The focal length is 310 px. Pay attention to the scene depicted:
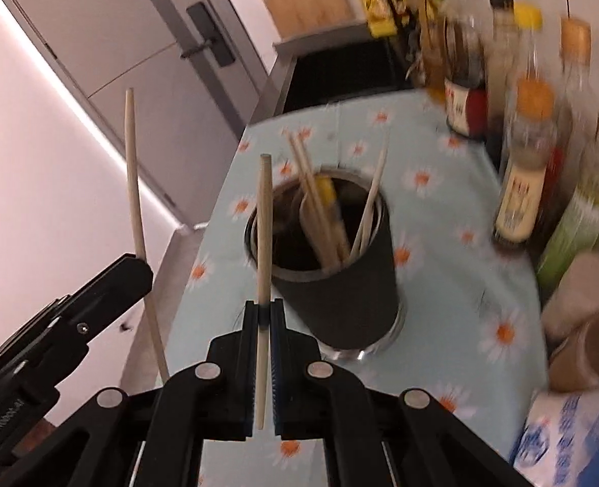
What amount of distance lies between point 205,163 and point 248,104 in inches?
16.96

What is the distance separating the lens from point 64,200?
1.143 m

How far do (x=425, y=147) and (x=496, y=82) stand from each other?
0.173 meters

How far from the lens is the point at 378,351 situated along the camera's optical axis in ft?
1.008

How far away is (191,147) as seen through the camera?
1.389 metres

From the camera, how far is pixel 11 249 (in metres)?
0.880

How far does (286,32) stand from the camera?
2.860 ft

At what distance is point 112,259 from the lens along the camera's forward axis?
55.70 inches

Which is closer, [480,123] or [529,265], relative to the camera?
[529,265]

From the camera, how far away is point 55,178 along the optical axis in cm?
108.7

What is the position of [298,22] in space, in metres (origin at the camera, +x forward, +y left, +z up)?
(0.838, -0.018, 0.719)

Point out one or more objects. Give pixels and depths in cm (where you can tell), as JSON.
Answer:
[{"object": "blue-white bag", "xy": [596, 436]}, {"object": "daisy tablecloth", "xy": [458, 308], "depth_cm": 30.2}, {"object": "black utensil cup", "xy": [346, 283], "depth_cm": 20.3}]

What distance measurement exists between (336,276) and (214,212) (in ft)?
1.268

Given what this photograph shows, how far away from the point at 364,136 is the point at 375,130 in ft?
0.082

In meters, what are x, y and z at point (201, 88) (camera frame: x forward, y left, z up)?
(1.121, 0.385, 0.635)

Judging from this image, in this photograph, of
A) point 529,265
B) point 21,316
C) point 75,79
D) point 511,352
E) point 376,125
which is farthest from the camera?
point 75,79

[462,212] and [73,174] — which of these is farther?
[73,174]

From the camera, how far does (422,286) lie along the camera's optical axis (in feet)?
1.092
